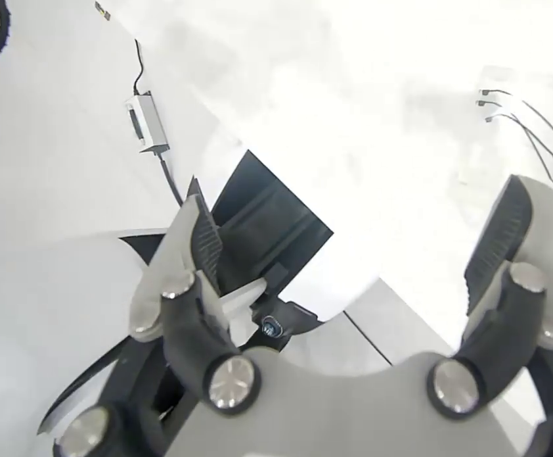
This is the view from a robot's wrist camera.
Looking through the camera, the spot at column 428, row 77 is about 20.0 cm away.
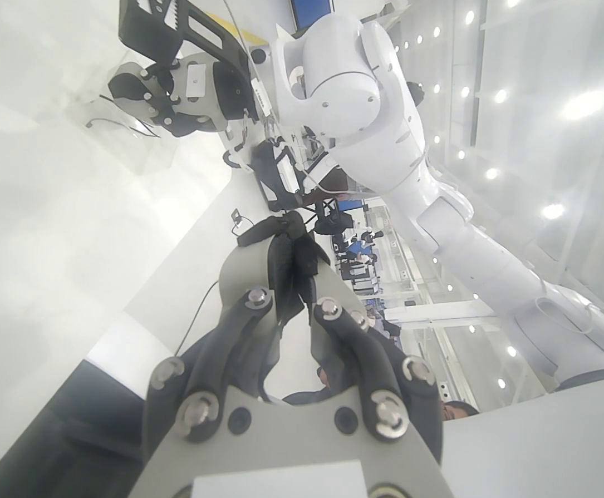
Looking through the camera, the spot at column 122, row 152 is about 28.7 cm away.
